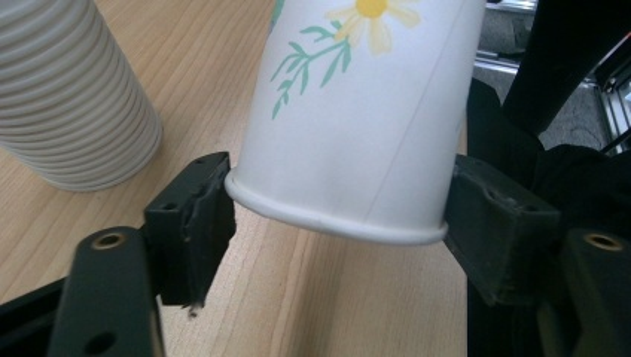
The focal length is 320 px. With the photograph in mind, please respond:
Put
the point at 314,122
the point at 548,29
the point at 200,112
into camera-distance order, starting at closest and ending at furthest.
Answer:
the point at 314,122
the point at 200,112
the point at 548,29

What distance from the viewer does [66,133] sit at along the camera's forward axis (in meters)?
0.14

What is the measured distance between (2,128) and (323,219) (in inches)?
5.76

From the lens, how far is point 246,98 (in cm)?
22.3

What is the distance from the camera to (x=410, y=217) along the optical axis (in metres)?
0.09

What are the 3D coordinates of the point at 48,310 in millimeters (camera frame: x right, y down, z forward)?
(-51, 25, 61)

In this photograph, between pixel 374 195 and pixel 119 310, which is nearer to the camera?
pixel 119 310

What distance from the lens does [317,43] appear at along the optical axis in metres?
0.07

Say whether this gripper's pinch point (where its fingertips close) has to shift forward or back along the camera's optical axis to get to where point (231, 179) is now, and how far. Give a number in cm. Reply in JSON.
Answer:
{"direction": "back", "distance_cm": 2.6}

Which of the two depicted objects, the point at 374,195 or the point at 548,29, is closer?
the point at 374,195

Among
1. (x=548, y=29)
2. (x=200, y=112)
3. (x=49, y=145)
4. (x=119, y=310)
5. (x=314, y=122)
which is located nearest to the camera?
(x=119, y=310)

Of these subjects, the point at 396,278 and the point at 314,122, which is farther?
the point at 396,278

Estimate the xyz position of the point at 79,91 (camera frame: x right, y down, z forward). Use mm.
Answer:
(-102, -38, 138)

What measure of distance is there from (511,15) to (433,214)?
1.64 meters

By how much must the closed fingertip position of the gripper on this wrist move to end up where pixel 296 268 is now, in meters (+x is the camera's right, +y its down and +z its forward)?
(-0.019, 0.038, 0.052)

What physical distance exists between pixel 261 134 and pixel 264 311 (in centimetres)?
10.6

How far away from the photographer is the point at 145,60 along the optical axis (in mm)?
239

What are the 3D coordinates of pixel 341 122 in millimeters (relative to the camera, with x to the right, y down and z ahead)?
(6, -13, 72)

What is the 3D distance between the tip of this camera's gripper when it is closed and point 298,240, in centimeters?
6.7

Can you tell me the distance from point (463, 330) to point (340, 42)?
0.15m

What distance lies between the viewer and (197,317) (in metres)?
0.15

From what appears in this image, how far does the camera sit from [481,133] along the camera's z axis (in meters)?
0.30

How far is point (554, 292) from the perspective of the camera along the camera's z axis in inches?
2.65

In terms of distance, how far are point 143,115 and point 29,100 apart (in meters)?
0.06

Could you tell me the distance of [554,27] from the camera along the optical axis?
313mm

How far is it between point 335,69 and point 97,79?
12.6 cm

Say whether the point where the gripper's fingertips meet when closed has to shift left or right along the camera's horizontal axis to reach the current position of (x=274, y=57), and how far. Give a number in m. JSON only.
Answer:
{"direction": "left", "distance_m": 0.020}
